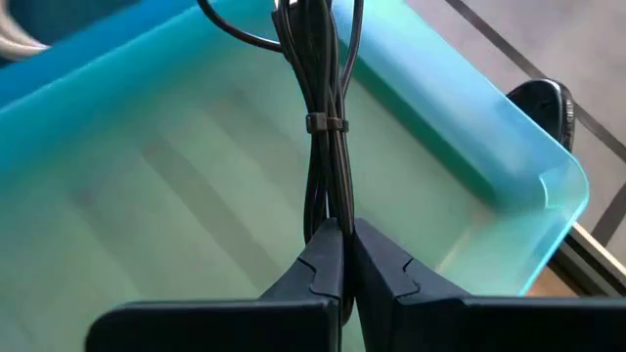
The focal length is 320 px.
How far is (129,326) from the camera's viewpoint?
0.04 m

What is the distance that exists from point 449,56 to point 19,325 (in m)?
0.25

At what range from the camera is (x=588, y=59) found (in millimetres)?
1595

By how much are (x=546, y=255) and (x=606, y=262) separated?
0.10m

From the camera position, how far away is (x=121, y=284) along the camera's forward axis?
0.16 meters

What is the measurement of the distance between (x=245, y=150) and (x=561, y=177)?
17.3 cm

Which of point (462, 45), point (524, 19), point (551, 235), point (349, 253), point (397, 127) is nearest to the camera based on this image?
point (349, 253)

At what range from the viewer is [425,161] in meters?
0.21

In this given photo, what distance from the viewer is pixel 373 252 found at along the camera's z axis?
3.04 inches

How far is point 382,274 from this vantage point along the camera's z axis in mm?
67

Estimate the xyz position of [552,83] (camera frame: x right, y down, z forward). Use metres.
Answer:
(0.147, -0.058, 0.198)

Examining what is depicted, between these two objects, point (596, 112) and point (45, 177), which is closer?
point (45, 177)

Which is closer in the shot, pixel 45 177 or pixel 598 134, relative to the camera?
pixel 45 177

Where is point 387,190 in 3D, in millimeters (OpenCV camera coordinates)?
(44, 9, 204)

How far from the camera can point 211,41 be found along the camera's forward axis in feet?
0.68

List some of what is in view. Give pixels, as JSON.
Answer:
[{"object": "tie", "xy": [326, 123]}]

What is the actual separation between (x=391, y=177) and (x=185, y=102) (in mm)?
139

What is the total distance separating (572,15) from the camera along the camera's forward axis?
167.4 centimetres
